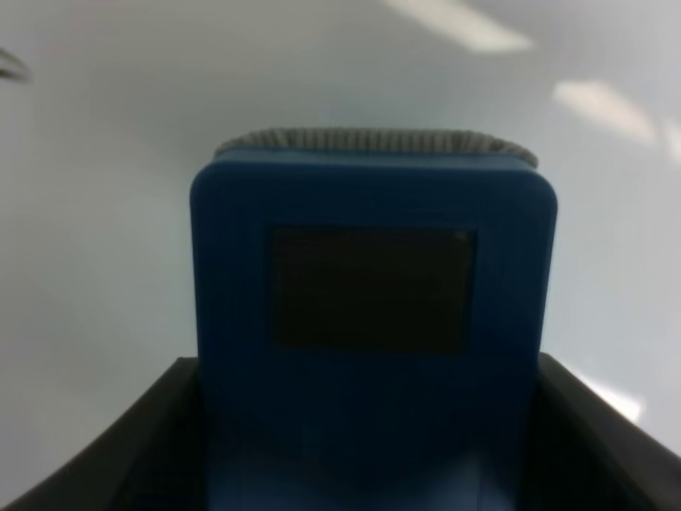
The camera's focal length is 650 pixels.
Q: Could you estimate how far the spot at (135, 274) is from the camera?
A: Close to 21 cm.
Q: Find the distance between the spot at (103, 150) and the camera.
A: Looks like 20 cm.
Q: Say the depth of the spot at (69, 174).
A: 21 cm.
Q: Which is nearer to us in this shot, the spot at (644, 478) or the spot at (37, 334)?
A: Pretty sure it's the spot at (644, 478).
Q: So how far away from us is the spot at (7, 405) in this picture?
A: Estimated at 23 cm.
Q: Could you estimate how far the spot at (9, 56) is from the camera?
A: Roughly 20 cm.
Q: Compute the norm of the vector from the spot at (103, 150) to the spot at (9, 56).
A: That's roughly 4 cm.
